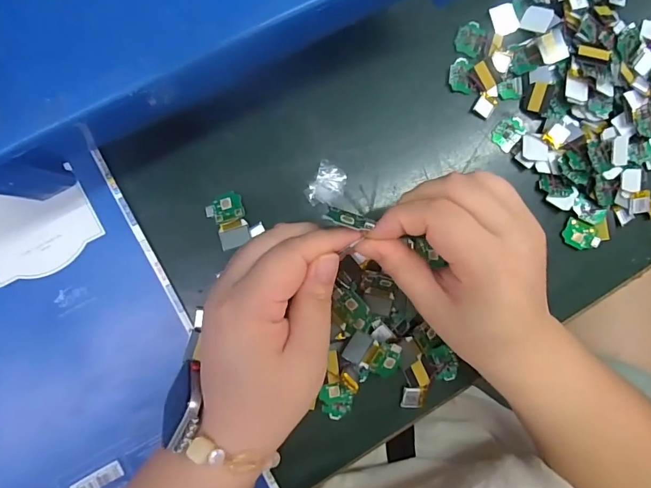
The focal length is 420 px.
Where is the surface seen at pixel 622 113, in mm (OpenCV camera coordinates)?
(222, -98, 297)

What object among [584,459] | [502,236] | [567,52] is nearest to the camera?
[502,236]

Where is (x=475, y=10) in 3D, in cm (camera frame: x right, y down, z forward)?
(11.4, -17.9, 30.5)

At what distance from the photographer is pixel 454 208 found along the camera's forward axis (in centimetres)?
20.3

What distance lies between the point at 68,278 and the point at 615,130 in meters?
0.405

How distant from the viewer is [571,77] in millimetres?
294

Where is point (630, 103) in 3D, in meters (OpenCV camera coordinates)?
(0.228, -0.105, 0.296)

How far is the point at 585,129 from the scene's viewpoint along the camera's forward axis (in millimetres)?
302

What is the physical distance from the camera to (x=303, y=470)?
0.308 meters

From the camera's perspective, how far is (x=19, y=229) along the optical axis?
0.977ft

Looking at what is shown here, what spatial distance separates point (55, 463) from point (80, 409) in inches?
1.45

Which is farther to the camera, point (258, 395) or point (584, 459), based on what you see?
point (584, 459)

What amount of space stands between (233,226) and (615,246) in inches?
11.18

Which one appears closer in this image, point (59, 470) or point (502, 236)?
point (502, 236)

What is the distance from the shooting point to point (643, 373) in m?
0.381

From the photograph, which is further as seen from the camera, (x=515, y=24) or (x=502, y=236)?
(x=515, y=24)

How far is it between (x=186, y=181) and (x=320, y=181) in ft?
0.308

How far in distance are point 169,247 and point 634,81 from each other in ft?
1.184

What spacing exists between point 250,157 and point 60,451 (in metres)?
0.234

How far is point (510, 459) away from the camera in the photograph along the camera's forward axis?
287mm

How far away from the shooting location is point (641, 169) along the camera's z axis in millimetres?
299

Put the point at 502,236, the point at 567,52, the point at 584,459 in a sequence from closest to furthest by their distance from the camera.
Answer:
the point at 502,236 < the point at 584,459 < the point at 567,52

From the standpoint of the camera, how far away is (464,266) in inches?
7.88
